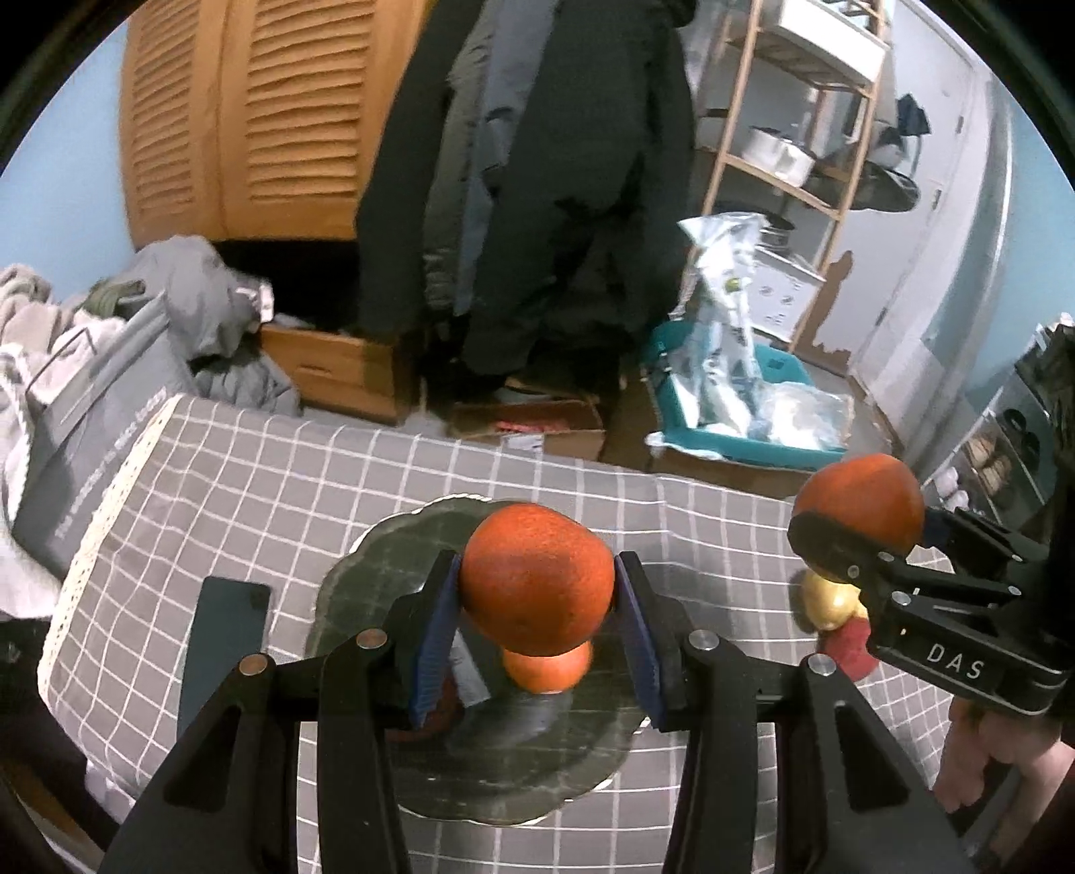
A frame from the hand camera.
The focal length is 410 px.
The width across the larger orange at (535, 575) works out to 4.1 cm.
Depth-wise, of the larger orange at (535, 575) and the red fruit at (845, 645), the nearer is the larger orange.
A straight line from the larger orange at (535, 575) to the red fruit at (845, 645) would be 39.1 cm long.
